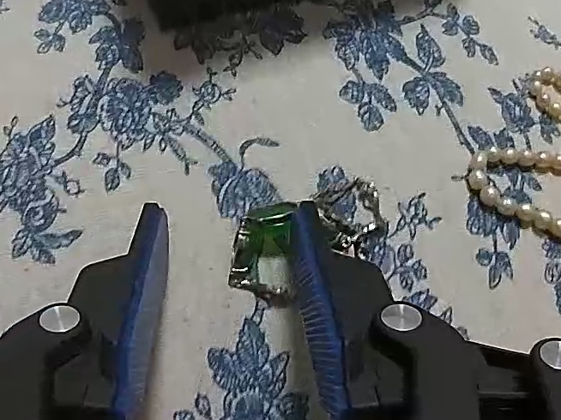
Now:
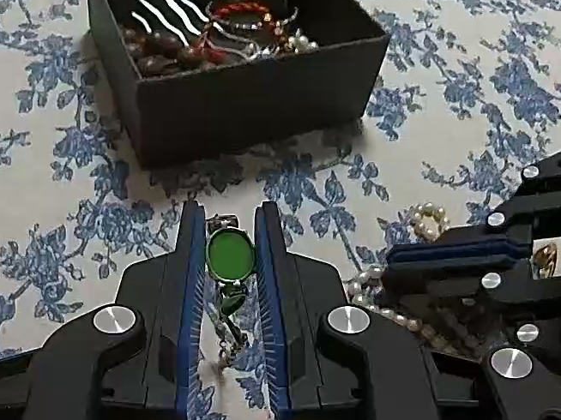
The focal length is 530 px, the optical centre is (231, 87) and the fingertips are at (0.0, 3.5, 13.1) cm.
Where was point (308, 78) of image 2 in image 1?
out of view
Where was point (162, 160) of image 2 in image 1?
[190, 15]
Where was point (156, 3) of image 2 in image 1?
out of view
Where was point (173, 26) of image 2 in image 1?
out of view
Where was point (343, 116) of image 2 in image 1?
out of view
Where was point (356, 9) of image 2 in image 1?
out of view
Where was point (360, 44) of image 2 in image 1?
out of view
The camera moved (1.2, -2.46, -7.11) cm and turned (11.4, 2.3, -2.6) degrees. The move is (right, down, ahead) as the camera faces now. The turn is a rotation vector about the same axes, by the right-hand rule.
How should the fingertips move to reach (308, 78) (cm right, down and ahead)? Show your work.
Match in image 1: out of view, so can't triangulate
Estimated depth ≈ 24.6 cm
Right of the camera = (x - centre x) * depth / focal length = (308 - 231) * 24.6 / 530 = 3.6 cm
Down from the camera = (y - centre y) * depth / focal length = (78 - 87) * 24.6 / 530 = -0.4 cm
From the fingertips = (right, down, depth) - fingertips = (3.6, -0.4, 24.6) - (0.0, 3.5, 13.1) = (3.6, -3.9, 11.5) cm
Would the fingertips close on that exact spot? no
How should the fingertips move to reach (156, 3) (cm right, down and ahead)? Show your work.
Match in image 1: out of view, so can't triangulate
Estimated depth ≈ 32.5 cm
Right of the camera ≈ -4.7 cm
Down from the camera ≈ -5.3 cm
From the fingertips = (right, down, depth) - fingertips = (-4.7, -5.3, 32.5) - (0.0, 3.5, 13.1) = (-4.7, -8.8, 19.4) cm
Would the fingertips close on that exact spot? no
